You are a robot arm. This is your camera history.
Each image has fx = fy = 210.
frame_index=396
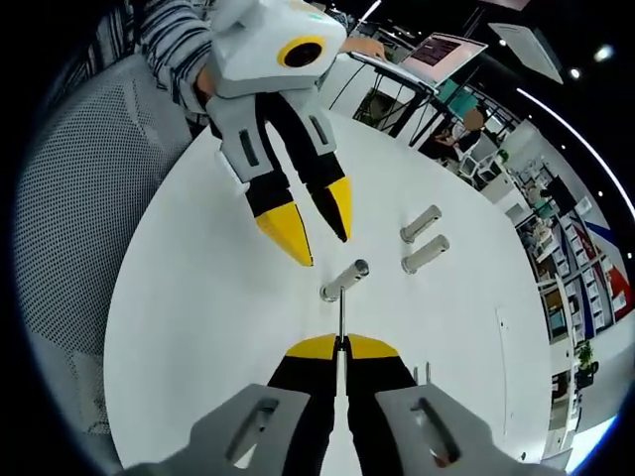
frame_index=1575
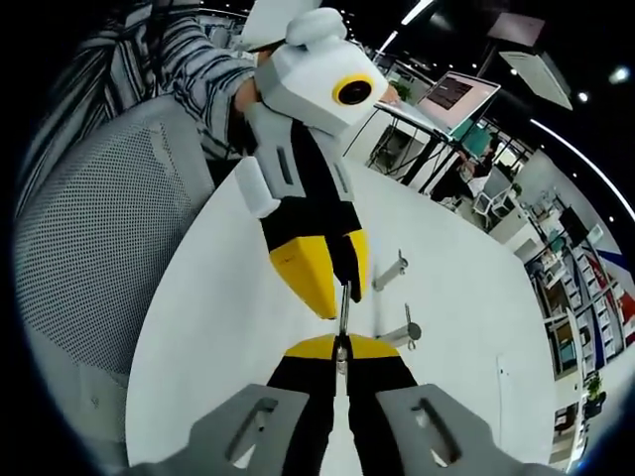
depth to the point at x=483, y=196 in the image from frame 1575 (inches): 75.5
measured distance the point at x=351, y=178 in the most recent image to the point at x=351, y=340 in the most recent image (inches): 15.0
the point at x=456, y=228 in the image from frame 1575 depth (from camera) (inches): 20.3
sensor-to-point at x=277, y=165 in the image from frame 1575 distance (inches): 4.1
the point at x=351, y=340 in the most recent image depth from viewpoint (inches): 4.2
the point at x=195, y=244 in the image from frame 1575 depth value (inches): 8.4
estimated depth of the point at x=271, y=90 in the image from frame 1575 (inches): 3.6
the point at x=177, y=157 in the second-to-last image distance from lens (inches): 8.2
